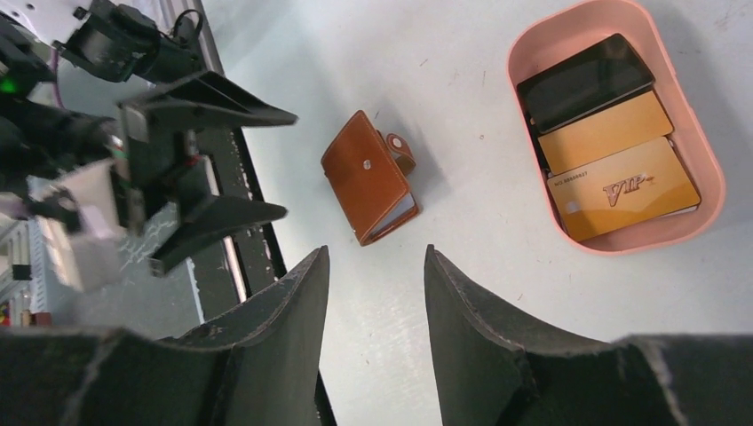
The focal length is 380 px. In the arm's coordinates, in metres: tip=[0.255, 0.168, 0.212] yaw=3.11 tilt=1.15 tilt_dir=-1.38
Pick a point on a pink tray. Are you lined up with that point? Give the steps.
Pink tray: at (568, 21)
Spot straight below the gripper: (479, 276)
Error right in the picture ≈ 0.087 m
Error up in the picture ≈ 0.195 m
Picture right, in the arm's axes = (cos(yaw), sin(yaw)) = (cos(3.11), sin(3.11)) = (-1.000, 0.032)
Picture up, in the arm's axes = (-sin(yaw), cos(yaw)) = (-0.032, -1.000)
Move = error right × picture right + error up × picture up = 0.087 × (-1.000, 0.032) + 0.195 × (-0.032, -1.000) = (-0.093, -0.192) m
Target = tip + move = (0.255, 0.168) + (-0.093, -0.192) = (0.162, -0.024) m
Length of the move = √((-0.093)² + (-0.192)²) = 0.213 m
Lined up (within 0.02 m)? 0.213 ≥ 0.02, so no
